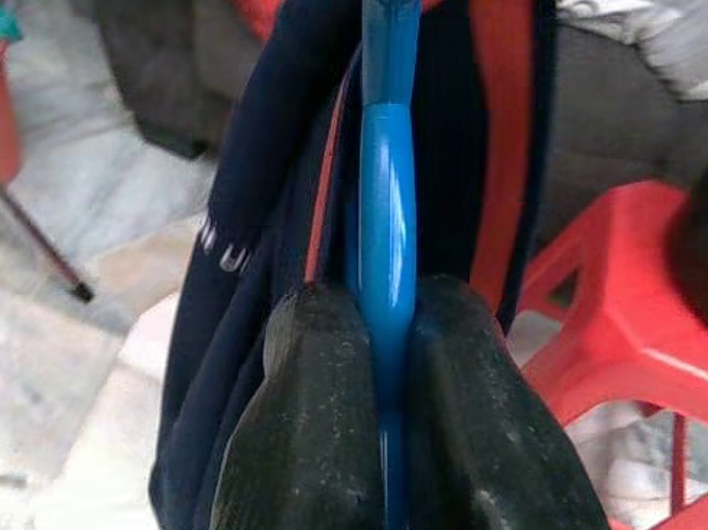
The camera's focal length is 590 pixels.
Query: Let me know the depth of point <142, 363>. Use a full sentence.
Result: The range from the camera to point <142, 363> is 0.876 m.
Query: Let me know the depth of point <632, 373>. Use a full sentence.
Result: The range from the camera to point <632, 373> is 0.574 m.
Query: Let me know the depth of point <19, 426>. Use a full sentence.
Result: The range from the camera to point <19, 426> is 0.790 m.
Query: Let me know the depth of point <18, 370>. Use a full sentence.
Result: The range from the camera to point <18, 370> is 0.836 m.
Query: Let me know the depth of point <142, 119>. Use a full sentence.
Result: The range from the camera to point <142, 119> is 1.083 m.
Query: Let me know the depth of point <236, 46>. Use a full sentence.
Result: The range from the camera to point <236, 46> is 0.847 m.
